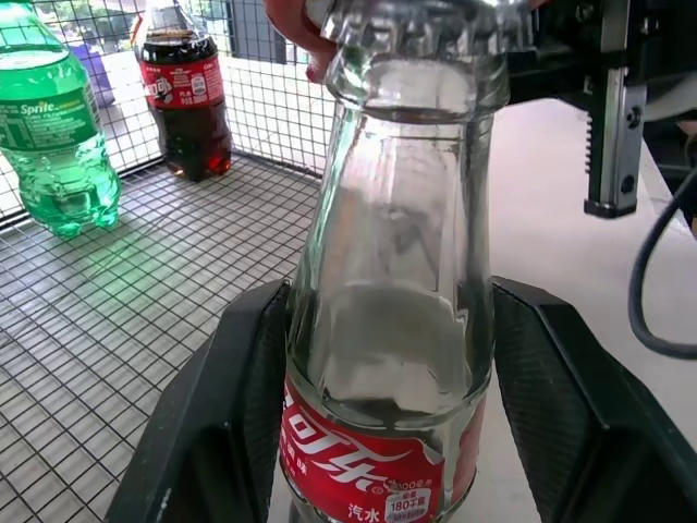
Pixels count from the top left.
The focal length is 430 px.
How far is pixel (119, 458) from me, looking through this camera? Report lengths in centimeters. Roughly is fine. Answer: 18 centimeters
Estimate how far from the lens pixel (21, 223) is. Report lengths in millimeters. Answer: 309 millimeters
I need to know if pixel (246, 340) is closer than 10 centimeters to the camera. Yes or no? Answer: Yes
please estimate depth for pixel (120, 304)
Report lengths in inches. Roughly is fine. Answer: 10 inches
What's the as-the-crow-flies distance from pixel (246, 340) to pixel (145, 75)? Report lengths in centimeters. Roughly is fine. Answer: 30 centimeters
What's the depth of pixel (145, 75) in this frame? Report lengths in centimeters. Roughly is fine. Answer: 31 centimeters
